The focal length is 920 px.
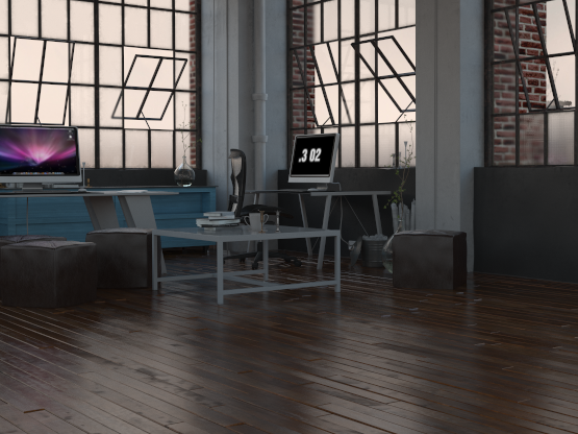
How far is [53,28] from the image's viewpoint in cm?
977

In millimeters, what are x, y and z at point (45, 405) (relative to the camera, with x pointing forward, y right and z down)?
(3488, -893, 690)

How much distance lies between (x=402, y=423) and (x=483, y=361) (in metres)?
1.11

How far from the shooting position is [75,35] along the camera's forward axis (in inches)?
390

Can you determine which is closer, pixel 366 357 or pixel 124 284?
pixel 366 357

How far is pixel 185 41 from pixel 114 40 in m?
0.88

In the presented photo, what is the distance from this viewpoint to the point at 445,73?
311 inches

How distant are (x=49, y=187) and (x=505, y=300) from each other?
4928 millimetres

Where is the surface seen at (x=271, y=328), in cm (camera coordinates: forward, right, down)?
(514, -9, 61)

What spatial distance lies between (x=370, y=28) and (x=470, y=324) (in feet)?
15.7

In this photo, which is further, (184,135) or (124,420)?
(184,135)

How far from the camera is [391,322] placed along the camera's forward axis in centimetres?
525

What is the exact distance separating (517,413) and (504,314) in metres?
2.33

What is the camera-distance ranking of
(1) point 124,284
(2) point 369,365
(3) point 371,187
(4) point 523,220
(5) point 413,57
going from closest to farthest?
1. (2) point 369,365
2. (1) point 124,284
3. (4) point 523,220
4. (3) point 371,187
5. (5) point 413,57

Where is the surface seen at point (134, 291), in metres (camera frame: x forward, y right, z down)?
(6.79, -1.11, 0.54)

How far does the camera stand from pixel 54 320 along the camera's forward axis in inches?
216

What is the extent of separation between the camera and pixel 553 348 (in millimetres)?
4404

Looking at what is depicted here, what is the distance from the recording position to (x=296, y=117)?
10338mm

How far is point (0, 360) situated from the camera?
14.2 feet

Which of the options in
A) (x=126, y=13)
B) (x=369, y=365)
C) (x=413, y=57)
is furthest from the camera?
(x=413, y=57)

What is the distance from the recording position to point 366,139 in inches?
367

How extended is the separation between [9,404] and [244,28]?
23.4ft

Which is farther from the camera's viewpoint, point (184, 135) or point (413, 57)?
point (413, 57)
